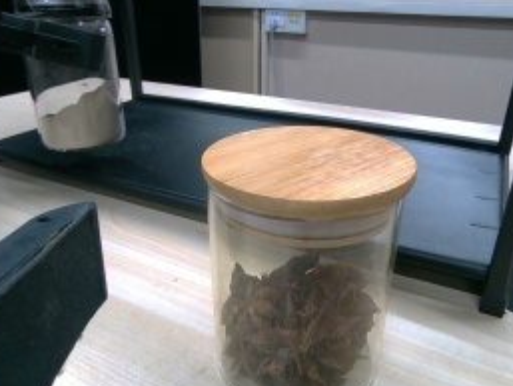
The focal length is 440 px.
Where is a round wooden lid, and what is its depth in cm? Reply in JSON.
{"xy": [292, 173], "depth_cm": 12.5}
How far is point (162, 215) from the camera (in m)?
0.28
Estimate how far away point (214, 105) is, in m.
0.47
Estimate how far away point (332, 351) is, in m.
0.14
